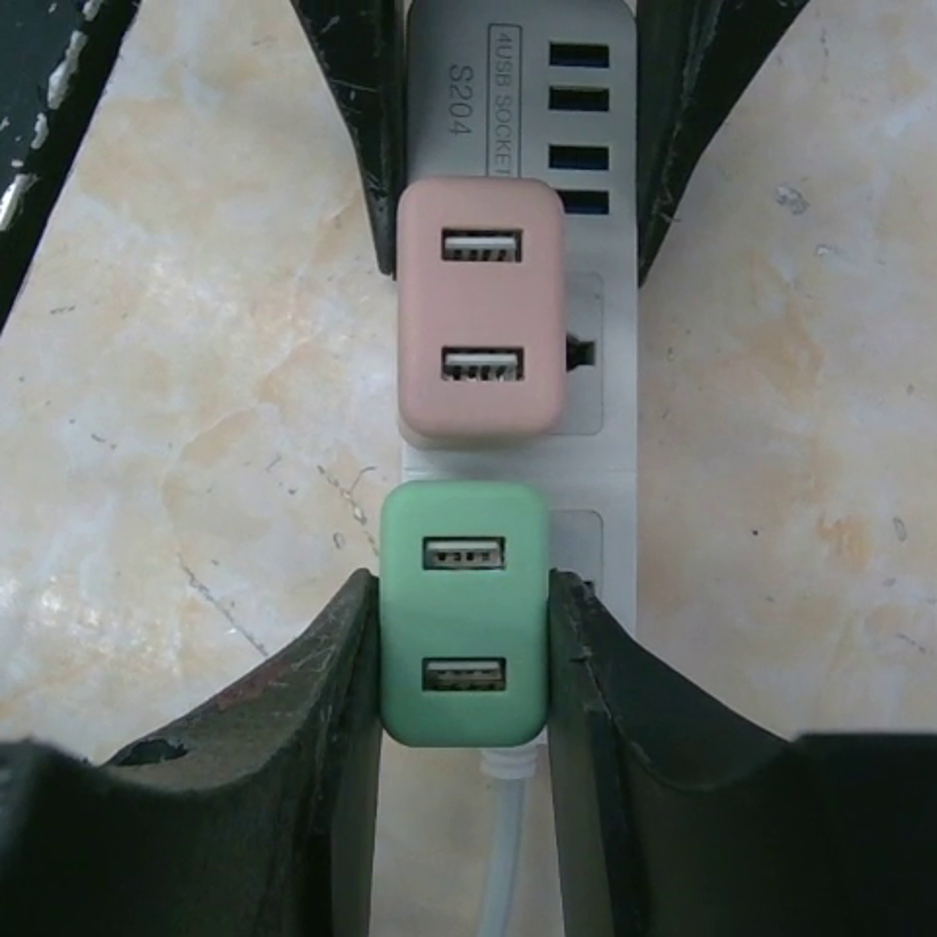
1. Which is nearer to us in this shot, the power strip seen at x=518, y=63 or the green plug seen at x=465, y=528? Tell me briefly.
That's the green plug.
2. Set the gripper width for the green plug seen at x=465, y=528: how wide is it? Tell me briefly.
I'd put it at 1.0 in.
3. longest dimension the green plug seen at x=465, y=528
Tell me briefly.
1.6 in or so.
